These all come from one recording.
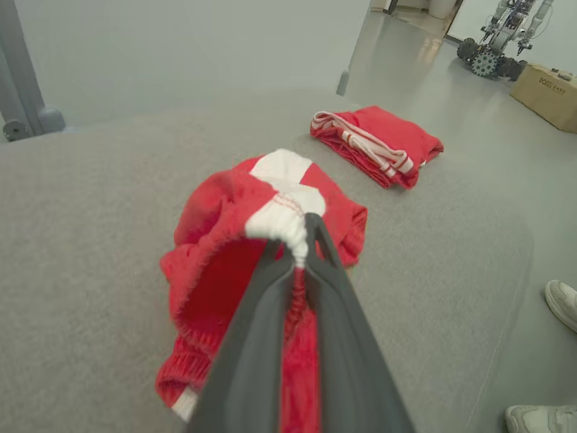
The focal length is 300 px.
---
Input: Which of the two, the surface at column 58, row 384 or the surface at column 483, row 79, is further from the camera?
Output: That would be the surface at column 483, row 79.
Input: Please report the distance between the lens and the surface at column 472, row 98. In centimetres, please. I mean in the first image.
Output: Close to 203.1 cm.
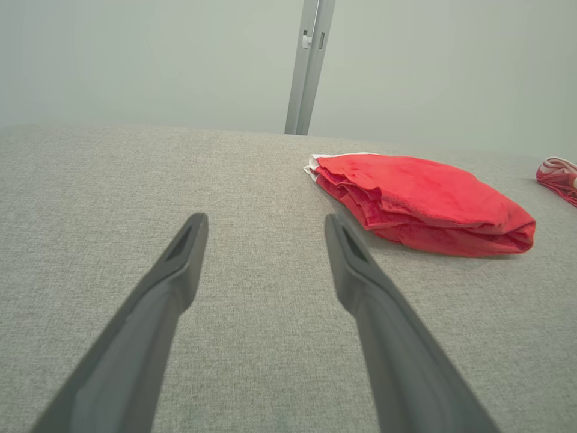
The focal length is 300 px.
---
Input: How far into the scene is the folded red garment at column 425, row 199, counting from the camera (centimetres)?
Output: Approximately 25.0 cm.
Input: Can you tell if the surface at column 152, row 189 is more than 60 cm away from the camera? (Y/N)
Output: N.
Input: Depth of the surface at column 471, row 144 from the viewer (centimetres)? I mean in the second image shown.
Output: 94.2 cm.
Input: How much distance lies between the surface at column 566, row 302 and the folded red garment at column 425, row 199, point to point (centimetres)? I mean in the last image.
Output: I get 14.8 cm.
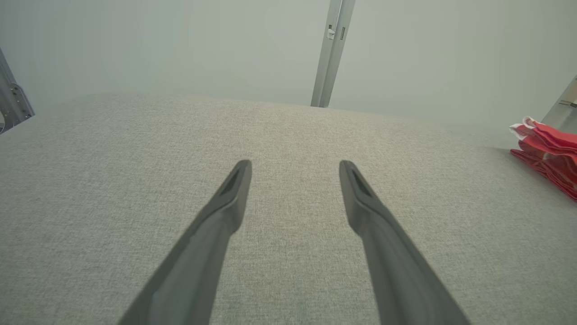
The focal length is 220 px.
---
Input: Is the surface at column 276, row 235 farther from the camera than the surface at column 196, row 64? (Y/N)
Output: N.
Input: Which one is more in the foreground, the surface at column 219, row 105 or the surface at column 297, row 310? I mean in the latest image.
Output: The surface at column 297, row 310.
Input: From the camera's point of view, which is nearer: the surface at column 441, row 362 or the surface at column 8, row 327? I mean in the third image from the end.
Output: The surface at column 8, row 327 is closer to the camera.
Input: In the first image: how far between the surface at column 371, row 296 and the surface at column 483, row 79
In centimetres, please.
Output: roughly 303.9 cm
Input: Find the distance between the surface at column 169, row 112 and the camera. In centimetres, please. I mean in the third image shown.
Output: Maybe 33.4 cm.
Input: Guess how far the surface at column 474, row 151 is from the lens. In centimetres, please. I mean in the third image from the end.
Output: 139.9 cm, roughly.
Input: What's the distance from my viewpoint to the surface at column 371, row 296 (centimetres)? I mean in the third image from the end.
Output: Roughly 25.8 cm from the viewpoint.
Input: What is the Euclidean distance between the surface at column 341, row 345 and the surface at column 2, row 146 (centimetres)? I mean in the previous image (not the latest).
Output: Best guess: 41.3 cm.
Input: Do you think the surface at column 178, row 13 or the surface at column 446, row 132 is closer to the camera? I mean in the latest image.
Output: The surface at column 446, row 132 is in front.
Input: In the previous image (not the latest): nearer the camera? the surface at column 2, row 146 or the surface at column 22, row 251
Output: The surface at column 22, row 251 is closer to the camera.
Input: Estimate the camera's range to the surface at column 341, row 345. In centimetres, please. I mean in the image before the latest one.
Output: Estimated at 19.3 cm.
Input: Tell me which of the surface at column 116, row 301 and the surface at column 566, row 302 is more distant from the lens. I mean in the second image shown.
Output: The more distant is the surface at column 566, row 302.
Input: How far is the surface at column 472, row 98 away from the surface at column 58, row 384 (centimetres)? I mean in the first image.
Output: Around 252.6 cm, point to point.
